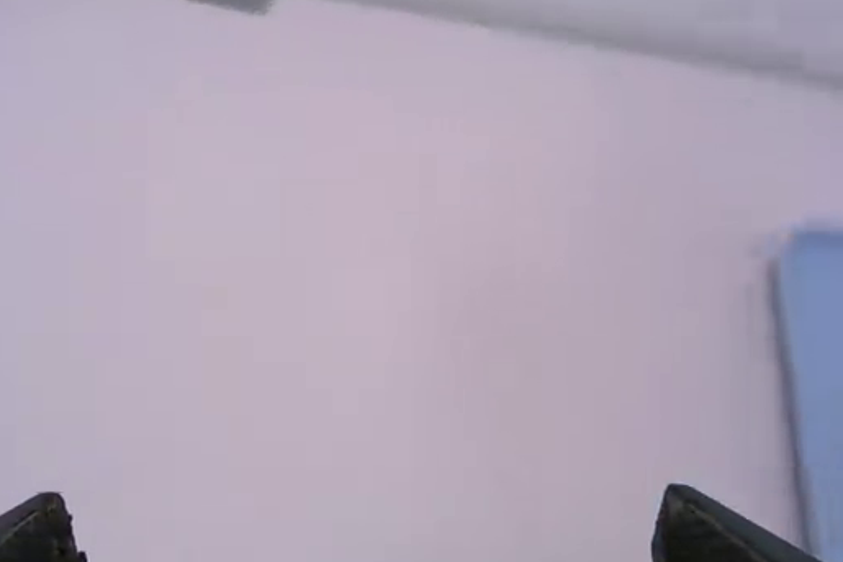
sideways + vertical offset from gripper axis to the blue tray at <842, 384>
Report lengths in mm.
220 millimeters to the right, 93 millimeters down.
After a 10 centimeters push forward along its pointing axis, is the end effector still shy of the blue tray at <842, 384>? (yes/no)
Yes.
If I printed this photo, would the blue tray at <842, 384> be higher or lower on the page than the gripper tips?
Higher.
